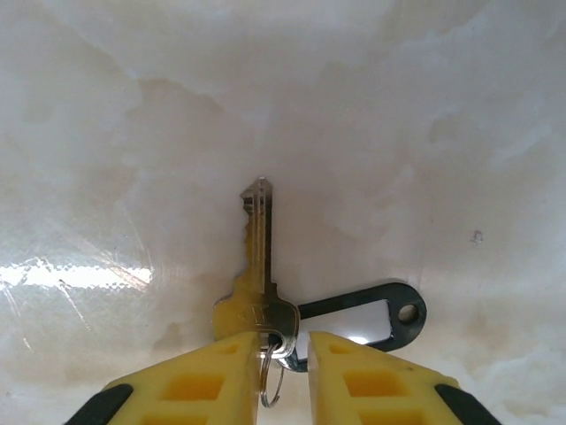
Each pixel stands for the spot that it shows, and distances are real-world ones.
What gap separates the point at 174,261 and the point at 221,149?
0.03m

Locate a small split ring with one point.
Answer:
(270, 381)

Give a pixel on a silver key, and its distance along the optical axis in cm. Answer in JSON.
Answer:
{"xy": [256, 257], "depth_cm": 9.4}

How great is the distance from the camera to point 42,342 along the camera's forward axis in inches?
3.68

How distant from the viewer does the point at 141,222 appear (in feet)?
0.29

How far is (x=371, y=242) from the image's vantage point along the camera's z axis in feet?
0.33

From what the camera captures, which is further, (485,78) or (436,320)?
(436,320)

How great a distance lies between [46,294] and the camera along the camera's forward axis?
8.9cm

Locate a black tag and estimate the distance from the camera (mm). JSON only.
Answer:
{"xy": [363, 319], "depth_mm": 107}

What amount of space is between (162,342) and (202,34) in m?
0.08

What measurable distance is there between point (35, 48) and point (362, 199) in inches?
3.25

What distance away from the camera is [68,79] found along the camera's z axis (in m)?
0.07

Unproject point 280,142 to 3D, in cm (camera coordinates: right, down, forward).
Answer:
(-0.1, -1.8, 8.6)

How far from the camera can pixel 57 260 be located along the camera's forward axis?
0.09 m

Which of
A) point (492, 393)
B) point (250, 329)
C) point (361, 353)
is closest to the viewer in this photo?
point (361, 353)

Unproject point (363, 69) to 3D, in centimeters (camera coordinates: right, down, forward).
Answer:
(2.0, -3.5, 8.4)

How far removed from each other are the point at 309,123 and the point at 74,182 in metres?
0.06

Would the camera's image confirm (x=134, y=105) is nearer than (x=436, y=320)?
Yes

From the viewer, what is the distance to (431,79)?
0.09m

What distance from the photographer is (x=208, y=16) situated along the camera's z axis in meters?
0.07
